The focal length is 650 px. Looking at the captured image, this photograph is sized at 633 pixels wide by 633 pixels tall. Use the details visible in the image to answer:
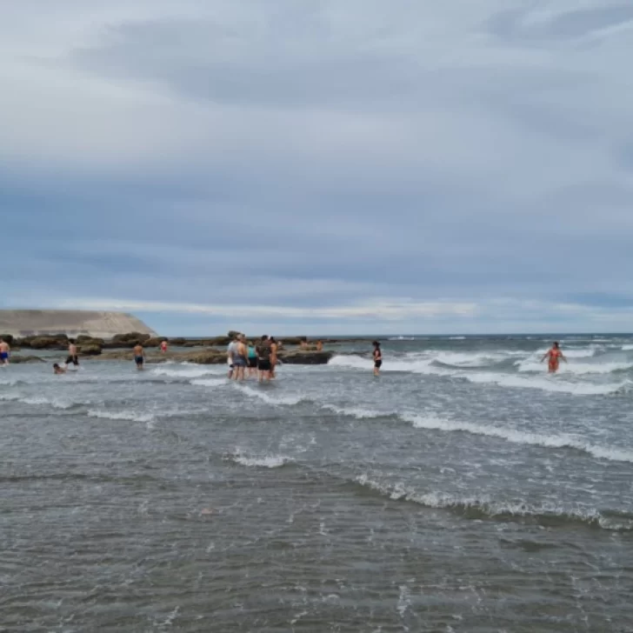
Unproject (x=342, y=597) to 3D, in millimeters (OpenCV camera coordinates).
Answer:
(187, 2051, 4750)

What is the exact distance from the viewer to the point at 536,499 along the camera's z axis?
7.55 m

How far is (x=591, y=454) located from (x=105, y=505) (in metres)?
7.38

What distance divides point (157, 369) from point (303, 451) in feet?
90.0

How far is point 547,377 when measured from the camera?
28750 millimetres

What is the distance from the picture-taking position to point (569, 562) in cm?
554

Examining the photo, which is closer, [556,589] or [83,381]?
[556,589]

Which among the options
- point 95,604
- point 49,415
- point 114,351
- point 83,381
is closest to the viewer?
point 95,604

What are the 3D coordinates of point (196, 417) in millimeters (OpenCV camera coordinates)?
(-2730, 2313, 14875)

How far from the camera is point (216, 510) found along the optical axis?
7.09 metres

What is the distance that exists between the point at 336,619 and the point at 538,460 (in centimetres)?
642

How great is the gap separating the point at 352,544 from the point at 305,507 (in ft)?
4.51

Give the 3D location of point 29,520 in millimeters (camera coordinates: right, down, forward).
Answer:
(-2968, 2112, 6750)

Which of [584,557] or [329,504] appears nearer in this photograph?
[584,557]

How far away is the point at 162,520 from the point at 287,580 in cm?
213

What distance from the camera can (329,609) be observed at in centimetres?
457

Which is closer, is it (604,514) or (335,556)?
(335,556)

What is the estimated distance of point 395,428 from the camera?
13.2 meters

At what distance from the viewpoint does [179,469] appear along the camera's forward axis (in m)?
9.20

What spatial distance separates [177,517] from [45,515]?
144cm

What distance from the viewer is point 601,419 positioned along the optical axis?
1498 centimetres

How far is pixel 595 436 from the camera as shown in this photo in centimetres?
1241

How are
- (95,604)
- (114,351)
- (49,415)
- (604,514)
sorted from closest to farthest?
(95,604)
(604,514)
(49,415)
(114,351)
